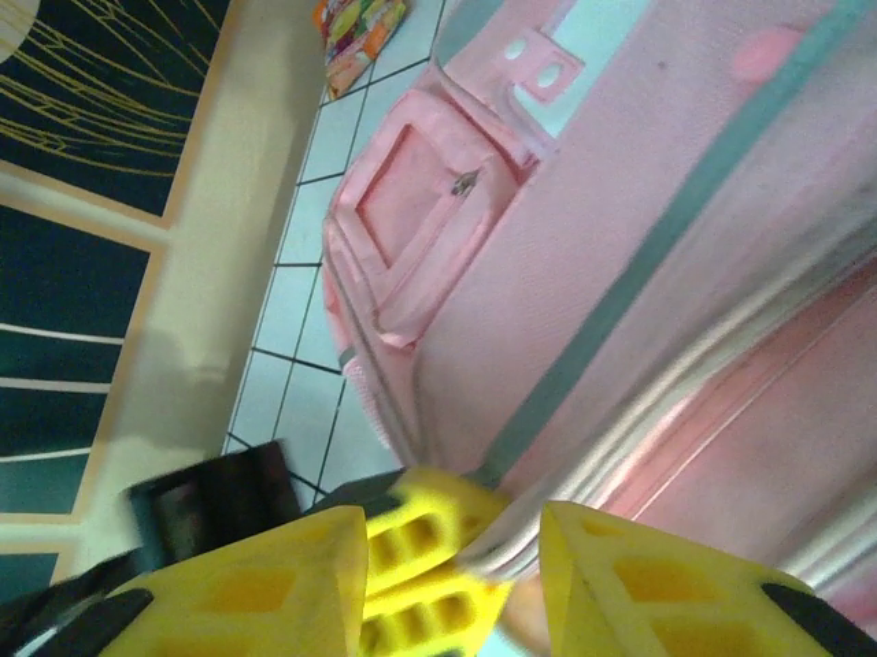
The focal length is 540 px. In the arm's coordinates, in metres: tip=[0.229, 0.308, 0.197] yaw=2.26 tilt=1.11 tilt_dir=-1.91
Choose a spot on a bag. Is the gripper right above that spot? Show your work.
Bag: pixel (617, 247)
Going straight down, the gripper lands at: (664, 543)
Offset right in the picture: about -0.003 m
Offset up in the picture: about 0.097 m
Picture right, in the arm's axes = (cos(yaw), sin(yaw)) = (cos(2.26), sin(2.26)) = (-0.636, 0.772)
Picture up, in the arm's axes = (-sin(yaw), cos(yaw)) = (-0.772, -0.636)
Move = offset right * picture right + offset up * picture up = -0.003 * (-0.636, 0.772) + 0.097 * (-0.772, -0.636) = (-0.073, -0.064) m
Target = tip + move = (0.229, 0.308) + (-0.073, -0.064) = (0.156, 0.244) m
Length of the move = sqrt((-0.073)^2 + (-0.064)^2) = 0.097 m
Lined up (within 0.02 m)? 0.097 >= 0.02, so no
